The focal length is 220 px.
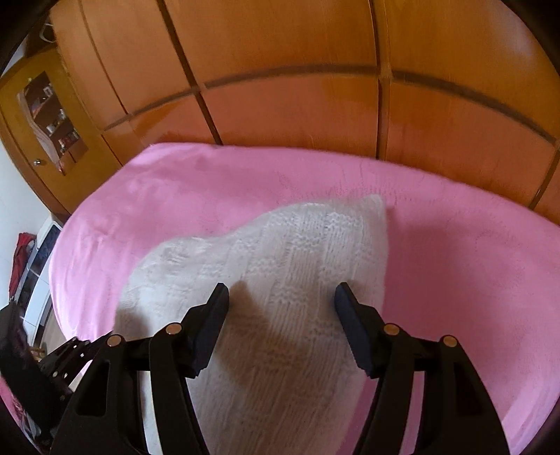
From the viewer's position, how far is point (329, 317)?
112 mm

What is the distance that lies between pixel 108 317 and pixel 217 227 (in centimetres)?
19.4

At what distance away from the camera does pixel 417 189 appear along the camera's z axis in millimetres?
240

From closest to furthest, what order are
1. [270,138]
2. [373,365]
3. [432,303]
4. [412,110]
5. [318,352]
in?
[373,365]
[318,352]
[432,303]
[412,110]
[270,138]

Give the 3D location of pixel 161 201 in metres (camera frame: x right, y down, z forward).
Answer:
(-0.198, -0.053, 0.324)

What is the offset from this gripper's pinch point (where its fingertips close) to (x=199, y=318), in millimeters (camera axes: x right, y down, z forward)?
(-36, 1, -44)

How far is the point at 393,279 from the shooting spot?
0.167 metres

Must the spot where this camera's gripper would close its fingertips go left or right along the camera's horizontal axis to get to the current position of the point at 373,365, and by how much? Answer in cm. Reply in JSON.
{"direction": "right", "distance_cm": 3.3}

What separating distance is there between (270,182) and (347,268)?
0.650ft

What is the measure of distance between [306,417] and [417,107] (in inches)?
14.76

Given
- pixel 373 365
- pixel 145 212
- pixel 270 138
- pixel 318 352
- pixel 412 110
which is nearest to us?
pixel 373 365

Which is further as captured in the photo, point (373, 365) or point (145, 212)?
point (145, 212)

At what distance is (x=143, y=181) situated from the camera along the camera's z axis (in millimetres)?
391

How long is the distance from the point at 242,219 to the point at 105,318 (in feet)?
0.751

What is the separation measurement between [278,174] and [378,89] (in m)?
0.205

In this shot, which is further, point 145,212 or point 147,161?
point 147,161

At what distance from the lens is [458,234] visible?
179 millimetres

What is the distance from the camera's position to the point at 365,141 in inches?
12.65

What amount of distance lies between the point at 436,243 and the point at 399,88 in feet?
0.740

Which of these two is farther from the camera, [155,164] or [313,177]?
[155,164]

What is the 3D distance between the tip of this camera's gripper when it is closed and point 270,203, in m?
0.156

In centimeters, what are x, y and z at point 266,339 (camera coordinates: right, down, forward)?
(-0.7, 5.8, 10.8)

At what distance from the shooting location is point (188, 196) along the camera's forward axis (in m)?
0.314

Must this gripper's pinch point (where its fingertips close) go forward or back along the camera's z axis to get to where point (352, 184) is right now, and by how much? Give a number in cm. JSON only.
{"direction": "forward", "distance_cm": 13.4}

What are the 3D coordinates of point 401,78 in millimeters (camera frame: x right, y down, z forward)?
(174, -220, 213)

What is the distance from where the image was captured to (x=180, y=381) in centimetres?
5.0

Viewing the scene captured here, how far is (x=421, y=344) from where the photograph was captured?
66mm
